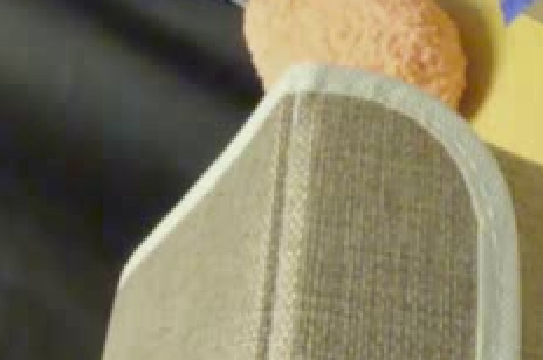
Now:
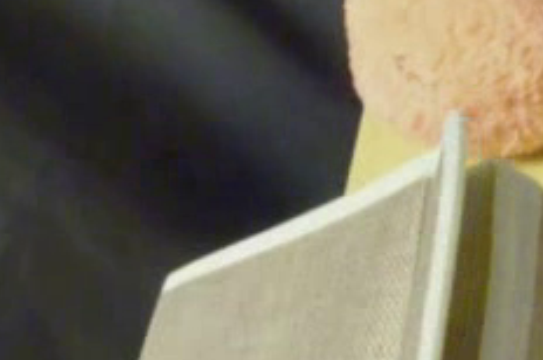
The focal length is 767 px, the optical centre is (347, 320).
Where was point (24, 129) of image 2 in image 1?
[4, 214]
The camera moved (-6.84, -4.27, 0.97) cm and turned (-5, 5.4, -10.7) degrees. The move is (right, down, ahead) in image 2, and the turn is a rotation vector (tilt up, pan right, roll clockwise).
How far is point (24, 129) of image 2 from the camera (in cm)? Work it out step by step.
Same point in image 1: (4, 214)
Lens distortion: too large to triangulate
Depth ~ 59.7 cm
